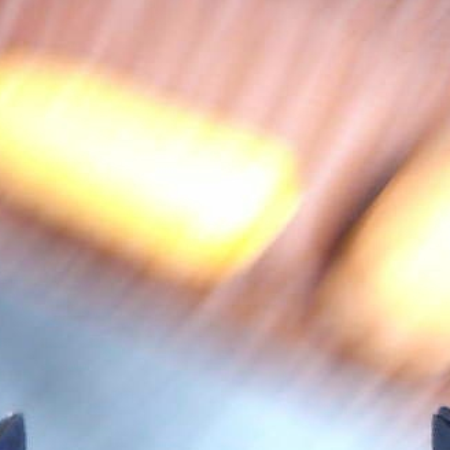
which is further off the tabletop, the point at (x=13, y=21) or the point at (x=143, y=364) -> point at (x=13, y=21)
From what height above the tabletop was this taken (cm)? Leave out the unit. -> 36.2
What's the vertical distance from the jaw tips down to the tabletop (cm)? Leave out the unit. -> 22.7
